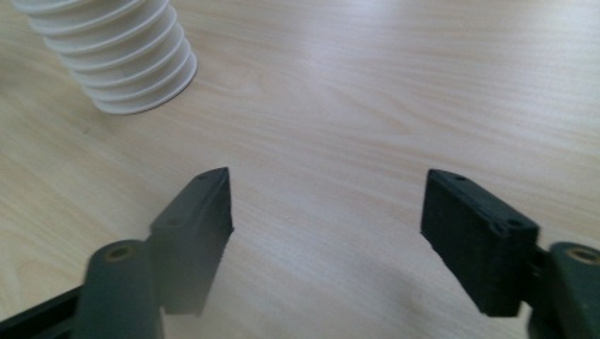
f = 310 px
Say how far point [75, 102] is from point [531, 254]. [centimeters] That's roughly 30.3 cm.
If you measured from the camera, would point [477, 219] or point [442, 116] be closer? Pretty sure it's point [477, 219].
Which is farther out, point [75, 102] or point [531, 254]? point [75, 102]
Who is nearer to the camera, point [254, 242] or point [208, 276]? Looks like point [208, 276].
